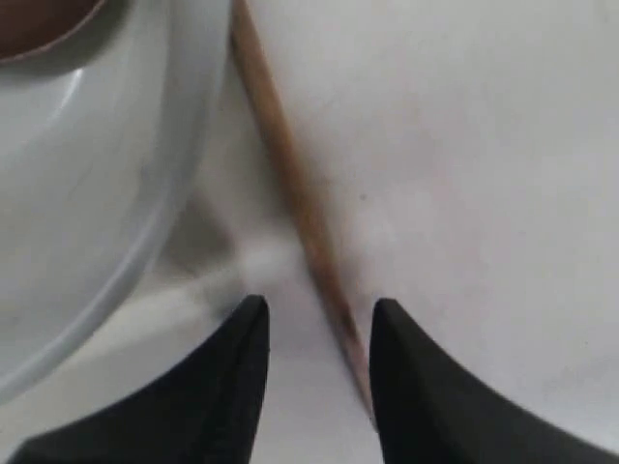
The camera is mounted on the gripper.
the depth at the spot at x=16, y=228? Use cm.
It's roughly 11.1 cm from the lens.

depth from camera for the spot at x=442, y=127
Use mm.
I'd say 113 mm.

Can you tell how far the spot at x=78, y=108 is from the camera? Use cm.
Somewhere near 10.5 cm.

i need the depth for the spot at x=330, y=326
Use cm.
Approximately 12.8 cm.

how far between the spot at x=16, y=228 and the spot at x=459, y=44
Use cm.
It's about 10.9 cm.

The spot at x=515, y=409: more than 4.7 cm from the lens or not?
yes

